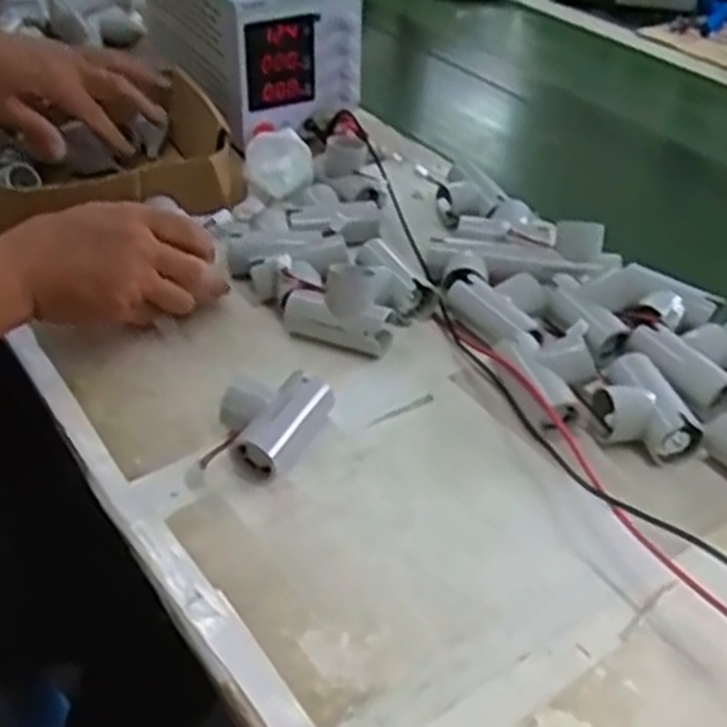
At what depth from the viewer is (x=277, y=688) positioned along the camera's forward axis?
1.455 ft

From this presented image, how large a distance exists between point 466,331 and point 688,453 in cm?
17.5

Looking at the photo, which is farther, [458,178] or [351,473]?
[458,178]

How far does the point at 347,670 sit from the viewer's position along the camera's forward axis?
1.480ft

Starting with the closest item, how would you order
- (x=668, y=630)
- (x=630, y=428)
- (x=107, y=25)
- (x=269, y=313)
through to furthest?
(x=668, y=630), (x=630, y=428), (x=269, y=313), (x=107, y=25)

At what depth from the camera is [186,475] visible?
0.552 metres

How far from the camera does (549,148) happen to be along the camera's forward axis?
157.1 centimetres

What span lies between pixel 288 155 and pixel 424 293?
0.714 ft

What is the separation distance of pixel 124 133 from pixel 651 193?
997mm

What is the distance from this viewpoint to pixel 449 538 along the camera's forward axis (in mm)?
523

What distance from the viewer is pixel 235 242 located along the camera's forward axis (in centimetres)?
70.2

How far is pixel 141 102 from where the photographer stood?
0.809 metres

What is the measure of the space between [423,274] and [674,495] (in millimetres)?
261

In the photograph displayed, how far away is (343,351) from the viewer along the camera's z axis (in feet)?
2.181

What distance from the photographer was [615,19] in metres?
1.321

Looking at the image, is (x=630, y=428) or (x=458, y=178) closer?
(x=630, y=428)

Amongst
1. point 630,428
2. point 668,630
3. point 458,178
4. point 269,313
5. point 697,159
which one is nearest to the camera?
point 668,630

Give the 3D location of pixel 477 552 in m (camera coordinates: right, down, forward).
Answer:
(0.064, 0.106, 0.514)

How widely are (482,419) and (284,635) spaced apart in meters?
0.210

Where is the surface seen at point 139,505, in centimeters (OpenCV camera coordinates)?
(-13.2, 8.4, 54.3)

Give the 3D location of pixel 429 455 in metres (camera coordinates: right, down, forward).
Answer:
(0.042, 0.058, 0.584)

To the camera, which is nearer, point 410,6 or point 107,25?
point 107,25

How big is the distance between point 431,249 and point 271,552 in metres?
0.296
